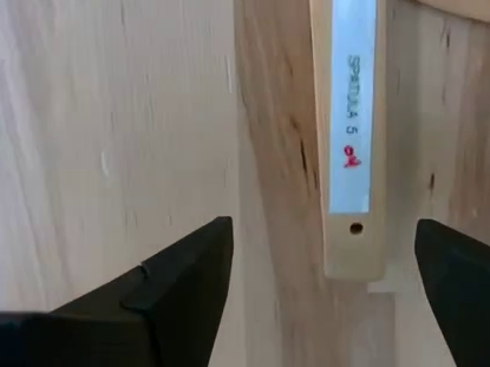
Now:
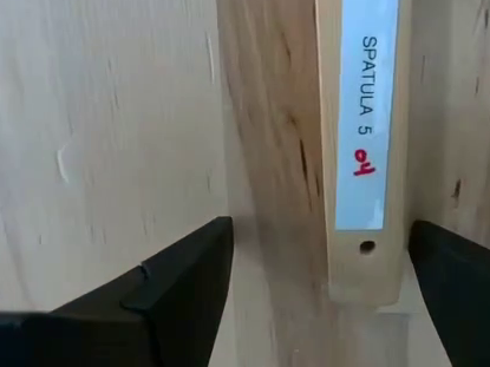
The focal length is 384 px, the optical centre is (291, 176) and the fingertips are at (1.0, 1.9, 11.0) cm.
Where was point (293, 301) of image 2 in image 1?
[294, 281]
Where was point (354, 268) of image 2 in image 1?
[346, 247]
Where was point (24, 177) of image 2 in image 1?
[72, 173]
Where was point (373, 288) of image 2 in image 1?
[362, 265]
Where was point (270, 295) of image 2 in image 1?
[275, 275]
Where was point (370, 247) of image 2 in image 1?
[358, 228]
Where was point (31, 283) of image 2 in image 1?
[72, 264]
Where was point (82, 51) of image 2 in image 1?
[126, 68]
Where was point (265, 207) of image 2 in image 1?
[271, 194]
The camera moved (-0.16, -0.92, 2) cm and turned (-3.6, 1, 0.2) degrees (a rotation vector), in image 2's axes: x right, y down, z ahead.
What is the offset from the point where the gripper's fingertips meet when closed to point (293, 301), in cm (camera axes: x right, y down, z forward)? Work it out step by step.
In image 1: (294, 281)
Lens distortion: small
Corrected for the turn = (294, 281) rotated by (3.6, -1, -0.2) degrees = (288, 255)
Shift in y = 255 - 301 = -46 px
Pixels from centre = 255 - 176 = 79 px
Depth = (focal length * move down - pixels from centre * move ahead) / shift = (384 * (-0.92) - 79 * 2) / (-46) = (-353.28 - 158) / (-46) = -511.28 / (-46) = 11.1 cm
Right of the camera = (x - centre x) * depth / focal length = (293 - 291) * 11.1 / 384 = 0.1 cm
Down from the camera = (y - centre y) * depth / focal length = (301 - 176) * 11.1 / 384 = 3.6 cm
From the fingertips = (right, down, depth) - fingertips = (0.1, 3.6, 11.1) - (1.0, 1.9, 11.0) = (-0.9, 1.7, 0.1) cm
If I closed now, would that point be between the fingertips? maybe
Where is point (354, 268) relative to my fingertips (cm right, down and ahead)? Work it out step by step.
In image 1: (346, 247)
Lens distortion: small
Corrected for the turn = (346, 247) rotated by (3.6, -1, -0.2) degrees = (339, 222)
Shift in y = 222 - 268 = -46 px
Pixels from centre = 222 - 176 = 46 px
Depth = (focal length * move down - pixels from centre * move ahead) / shift = (384 * (-0.92) - 46 * 2) / (-46) = (-353.28 - 92) / (-46) = -445.28 / (-46) = 9.7 cm
Right of the camera = (x - centre x) * depth / focal length = (354 - 291) * 9.7 / 384 = 1.6 cm
Down from the camera = (y - centre y) * depth / focal length = (268 - 176) * 9.7 / 384 = 2.3 cm
From the fingertips = (right, down, depth) - fingertips = (1.6, 2.3, 9.7) - (1.0, 1.9, 11.0) = (0.6, 0.4, -1.3) cm
If I closed now, would that point be between the fingertips? yes
